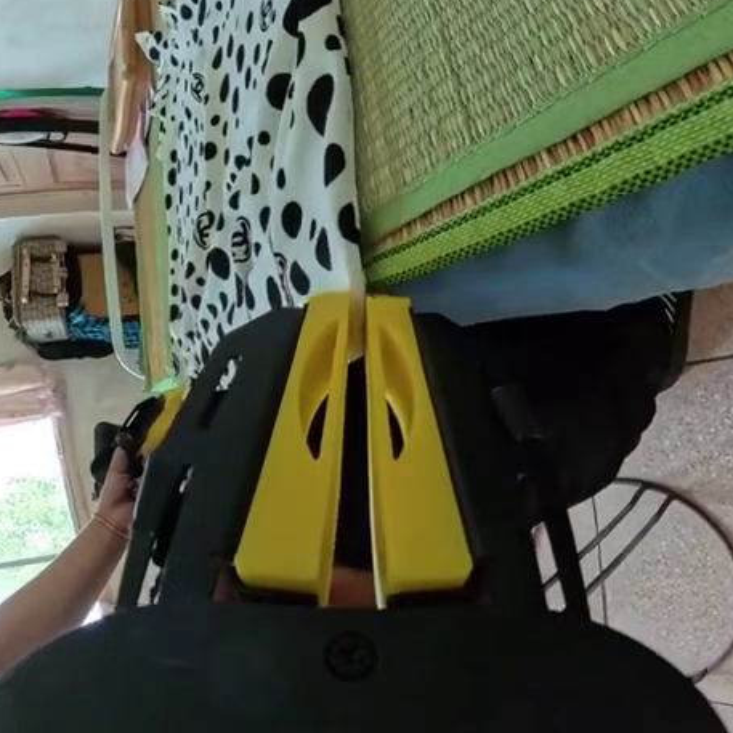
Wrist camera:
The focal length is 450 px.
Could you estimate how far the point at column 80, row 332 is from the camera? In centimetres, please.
Close to 231.2 centimetres.
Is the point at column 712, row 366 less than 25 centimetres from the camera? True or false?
false
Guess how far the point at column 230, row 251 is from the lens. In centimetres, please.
The point at column 230, row 251 sits about 35.1 centimetres away.
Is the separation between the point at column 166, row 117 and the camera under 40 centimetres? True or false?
false
